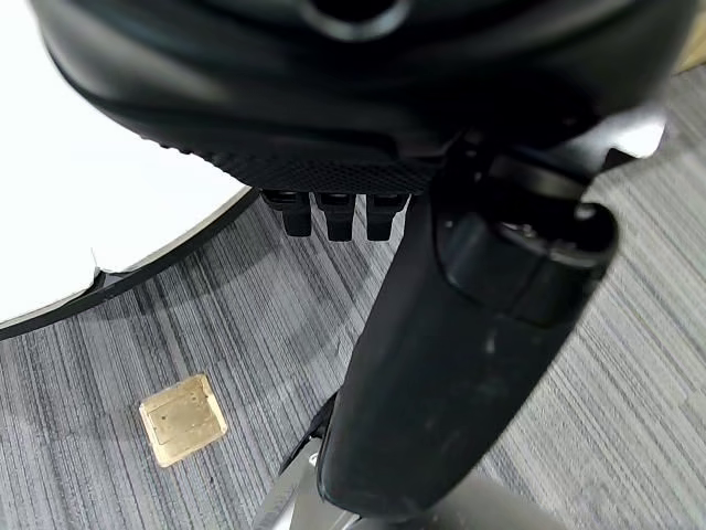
Range to the point at x=135, y=145 in millimetres?
around 307 millimeters
Give me the depth of the point at x=36, y=222. Answer in millimetres.
around 292 millimeters
I wonder if the point at x=522, y=446 is further away from the camera than the point at x=65, y=91. (Y/N)
Y
How far does the point at x=36, y=222 sit from the point at x=65, y=91 in millimetres?
around 125 millimeters
distance camera the point at x=106, y=286
Answer in millimetres.
around 283 millimeters
